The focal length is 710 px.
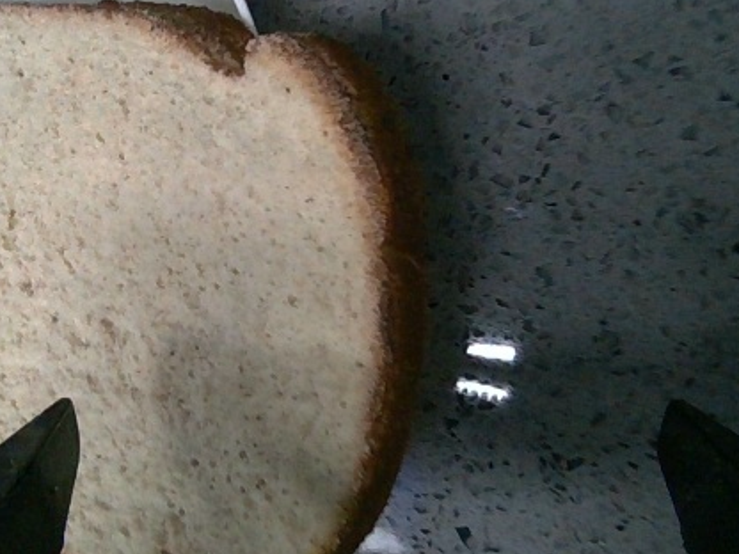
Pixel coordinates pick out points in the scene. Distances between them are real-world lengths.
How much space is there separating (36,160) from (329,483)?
0.08 meters

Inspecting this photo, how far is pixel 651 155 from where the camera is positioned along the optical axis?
0.12 meters

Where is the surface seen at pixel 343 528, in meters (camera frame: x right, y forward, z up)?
(-0.004, 0.102, -0.036)

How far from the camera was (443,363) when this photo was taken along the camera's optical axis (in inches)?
5.30

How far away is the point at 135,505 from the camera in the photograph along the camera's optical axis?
0.12 metres

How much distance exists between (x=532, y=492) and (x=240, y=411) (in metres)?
0.06

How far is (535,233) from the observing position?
0.13 meters

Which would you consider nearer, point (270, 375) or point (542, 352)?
point (270, 375)

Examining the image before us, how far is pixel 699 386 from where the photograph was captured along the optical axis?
4.82 inches

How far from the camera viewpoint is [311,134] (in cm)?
10.0

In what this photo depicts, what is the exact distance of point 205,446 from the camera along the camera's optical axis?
0.11m

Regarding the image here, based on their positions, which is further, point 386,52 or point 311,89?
point 386,52

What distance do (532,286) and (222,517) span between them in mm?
65

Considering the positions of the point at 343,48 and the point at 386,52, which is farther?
the point at 386,52

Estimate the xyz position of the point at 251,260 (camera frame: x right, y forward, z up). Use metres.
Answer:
(-0.018, 0.108, 0.003)

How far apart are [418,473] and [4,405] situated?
3.26 inches

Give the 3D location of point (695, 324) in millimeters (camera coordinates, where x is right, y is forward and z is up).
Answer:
(53, 121, -8)

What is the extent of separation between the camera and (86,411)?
124 millimetres

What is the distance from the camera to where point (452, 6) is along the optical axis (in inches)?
4.94

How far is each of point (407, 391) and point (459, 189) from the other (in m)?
0.04

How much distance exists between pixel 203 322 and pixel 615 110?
7.6 cm
